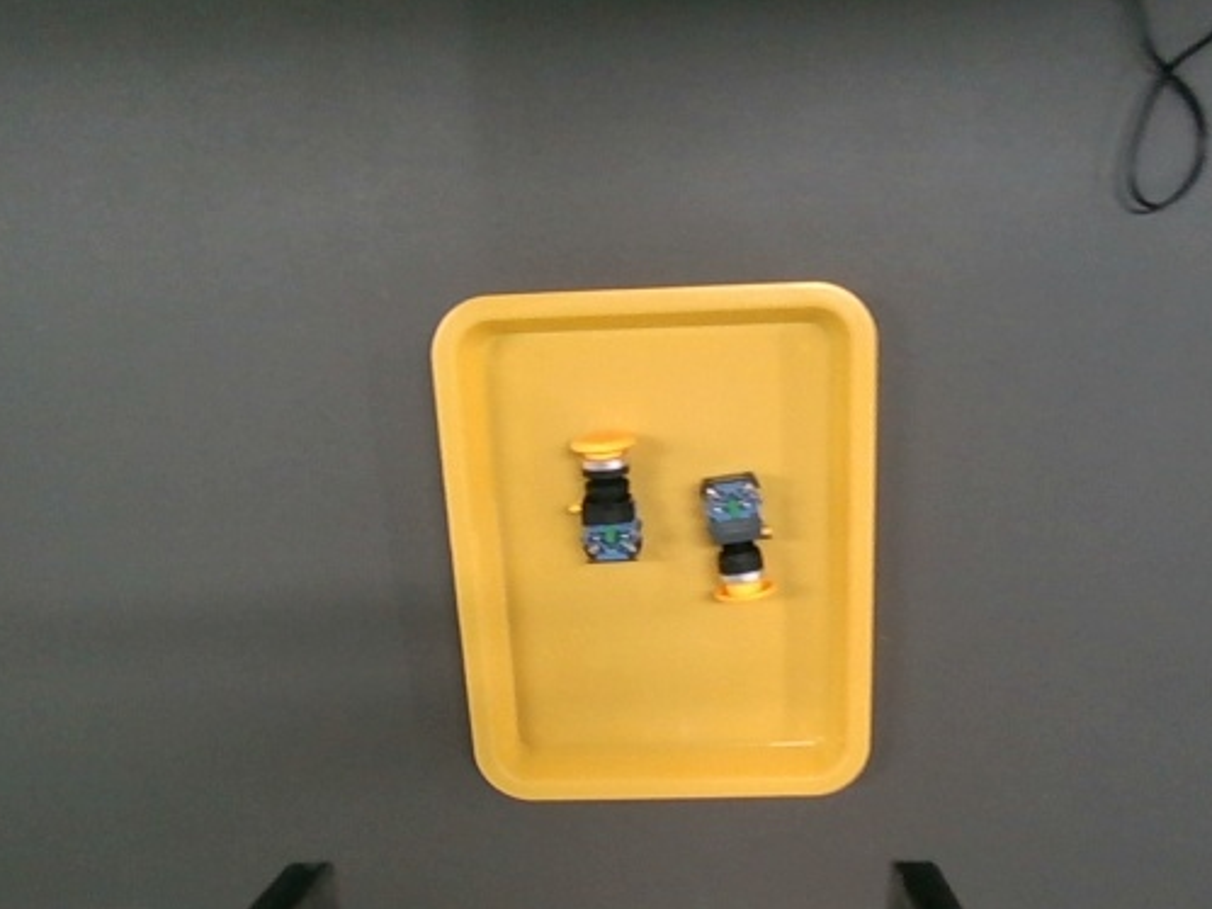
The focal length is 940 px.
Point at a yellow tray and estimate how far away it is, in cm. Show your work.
Position in the image: (620, 684)
Endpoints: (653, 289), (663, 795)
Size in pixels = sqrt((663 - 653)**2 + (795 - 289)**2) = 506 px
True size ~ 33.4 cm
Distance = focal length * true size / size in pixels = 940 * 33.4 / 506 = 62.0 cm
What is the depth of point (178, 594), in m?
0.65
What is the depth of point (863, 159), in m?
0.55
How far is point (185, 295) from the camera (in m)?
0.60
